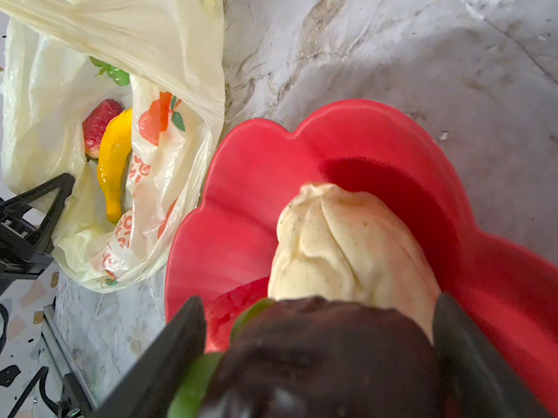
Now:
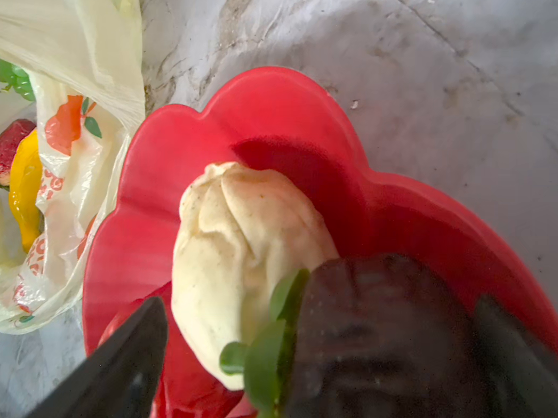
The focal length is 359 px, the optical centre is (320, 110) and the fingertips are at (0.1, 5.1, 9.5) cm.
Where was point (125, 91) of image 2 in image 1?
[208, 90]
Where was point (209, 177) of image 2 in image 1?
[307, 197]
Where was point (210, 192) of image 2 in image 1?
[311, 214]
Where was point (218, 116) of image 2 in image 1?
[309, 138]
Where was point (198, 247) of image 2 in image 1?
[303, 272]
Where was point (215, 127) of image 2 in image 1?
[305, 147]
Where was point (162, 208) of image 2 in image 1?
[245, 212]
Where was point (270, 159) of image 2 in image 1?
[361, 180]
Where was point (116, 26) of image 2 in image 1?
[203, 28]
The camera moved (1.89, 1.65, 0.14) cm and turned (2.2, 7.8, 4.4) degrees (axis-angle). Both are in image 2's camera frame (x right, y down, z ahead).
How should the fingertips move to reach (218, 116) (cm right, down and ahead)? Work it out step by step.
Same point in image 1: (309, 138)
Lens distortion: small
With the camera's turn undone = (309, 138) rotated by (-2.2, -7.8, -4.4) degrees = (262, 155)
Disparity in x = 262 - 218 = 44 px
Pixels from centre = 262 - 320 = -58 px
Depth = (focal length · move right - pixels from centre · move ahead) / disparity = (359 · 1.89 - (-58) · 0.14) / 44 = (678.51 - (-8.12)) / 44 = 686.63 / 44 = 15.6 cm
Right of the camera = (x - centre x) · depth / focal length = (218 - 320) · 15.6 / 359 = -4.4 cm
Down from the camera = (y - centre y) · depth / focal length = (116 - 110) · 15.6 / 359 = 0.3 cm
From the fingertips = (right, down, depth) - fingertips = (-4.4, 0.3, 15.6) - (0.1, 5.1, 9.5) = (-4.5, -4.8, 6.1) cm
If I closed now, would that point be between the fingertips? no
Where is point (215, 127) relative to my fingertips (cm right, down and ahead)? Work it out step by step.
Same point in image 1: (305, 147)
Lens distortion: small
With the camera's turn undone = (305, 147) rotated by (-2.2, -7.8, -4.4) degrees = (259, 165)
Disparity in x = 259 - 215 = 44 px
Pixels from centre = 259 - 320 = -61 px
Depth = (focal length · move right - pixels from centre · move ahead) / disparity = (359 · 1.89 - (-61) · 0.14) / 44 = (678.51 - (-8.54)) / 44 = 687.05 / 44 = 15.6 cm
Right of the camera = (x - centre x) · depth / focal length = (215 - 320) · 15.6 / 359 = -4.6 cm
Down from the camera = (y - centre y) · depth / focal length = (127 - 110) · 15.6 / 359 = 0.7 cm
From the fingertips = (right, down, depth) - fingertips = (-4.6, 0.7, 15.6) - (0.1, 5.1, 9.5) = (-4.7, -4.4, 6.1) cm
If I closed now, would that point be between the fingertips? no
